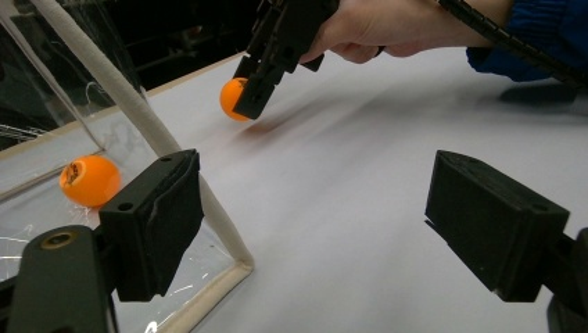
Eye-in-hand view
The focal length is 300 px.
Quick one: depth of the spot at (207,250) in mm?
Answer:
194 mm
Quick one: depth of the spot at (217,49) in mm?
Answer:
1719 mm
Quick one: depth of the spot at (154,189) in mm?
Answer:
75 mm
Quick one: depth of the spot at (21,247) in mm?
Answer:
218 mm
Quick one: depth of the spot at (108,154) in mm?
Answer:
313 mm
